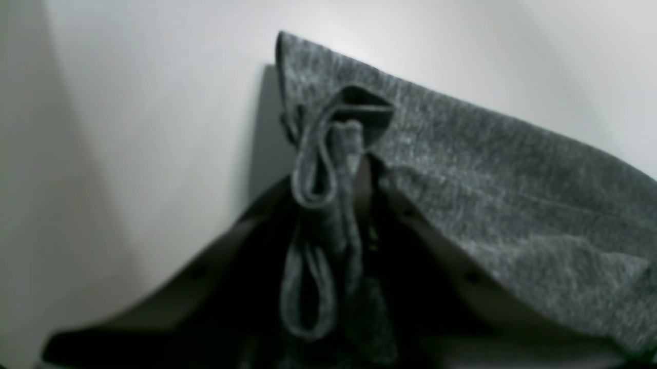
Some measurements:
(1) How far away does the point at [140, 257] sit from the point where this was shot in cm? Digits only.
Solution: 9.9
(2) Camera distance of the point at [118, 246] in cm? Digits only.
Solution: 9.8
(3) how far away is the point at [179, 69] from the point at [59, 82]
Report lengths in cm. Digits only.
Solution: 4.0
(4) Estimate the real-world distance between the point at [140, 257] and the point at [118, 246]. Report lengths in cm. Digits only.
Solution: 0.8
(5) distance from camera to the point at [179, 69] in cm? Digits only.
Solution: 10.7
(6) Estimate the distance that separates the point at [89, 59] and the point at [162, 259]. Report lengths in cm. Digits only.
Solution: 7.8
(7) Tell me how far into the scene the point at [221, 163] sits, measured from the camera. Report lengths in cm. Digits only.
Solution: 10.8
